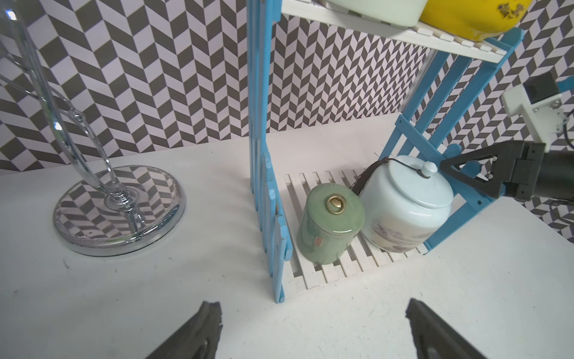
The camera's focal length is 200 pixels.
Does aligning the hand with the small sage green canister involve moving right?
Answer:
Yes
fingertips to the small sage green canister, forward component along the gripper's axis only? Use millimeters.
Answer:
Approximately 159 mm
